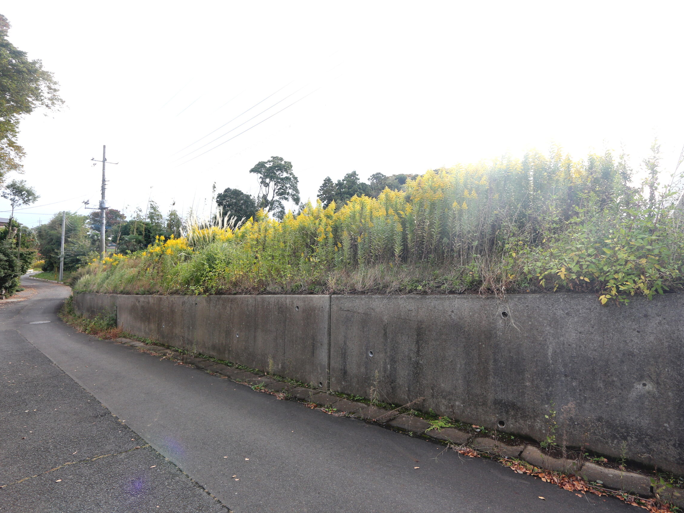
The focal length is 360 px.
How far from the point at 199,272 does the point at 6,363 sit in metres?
3.58

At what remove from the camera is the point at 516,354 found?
9.46ft

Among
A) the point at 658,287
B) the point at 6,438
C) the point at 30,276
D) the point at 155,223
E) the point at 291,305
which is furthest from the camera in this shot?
the point at 30,276

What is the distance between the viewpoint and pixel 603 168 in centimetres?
345

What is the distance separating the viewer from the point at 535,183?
3.82 metres

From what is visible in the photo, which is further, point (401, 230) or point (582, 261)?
point (401, 230)

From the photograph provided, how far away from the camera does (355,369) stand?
4.11m

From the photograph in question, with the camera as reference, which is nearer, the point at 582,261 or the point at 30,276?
the point at 582,261

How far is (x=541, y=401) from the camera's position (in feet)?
9.01

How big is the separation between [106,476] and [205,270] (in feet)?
15.8

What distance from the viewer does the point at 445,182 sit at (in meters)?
4.51

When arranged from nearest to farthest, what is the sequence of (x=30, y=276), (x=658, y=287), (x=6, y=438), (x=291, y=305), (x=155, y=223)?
(x=658, y=287)
(x=6, y=438)
(x=291, y=305)
(x=155, y=223)
(x=30, y=276)

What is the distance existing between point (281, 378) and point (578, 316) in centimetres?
377

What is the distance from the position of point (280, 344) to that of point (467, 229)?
298 cm

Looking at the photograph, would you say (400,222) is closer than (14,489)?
No

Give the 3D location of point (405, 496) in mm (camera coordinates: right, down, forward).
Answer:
(418, 1569, 2364)

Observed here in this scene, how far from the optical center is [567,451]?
2.62m

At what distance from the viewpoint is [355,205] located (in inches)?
217

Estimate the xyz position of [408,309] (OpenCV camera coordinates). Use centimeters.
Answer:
(68, 54, 365)

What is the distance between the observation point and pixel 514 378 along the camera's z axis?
2882 mm

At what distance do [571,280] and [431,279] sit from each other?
1.32 meters

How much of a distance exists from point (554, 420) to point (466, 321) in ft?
3.18

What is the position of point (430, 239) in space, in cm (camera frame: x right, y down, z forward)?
(106, -21, 432)
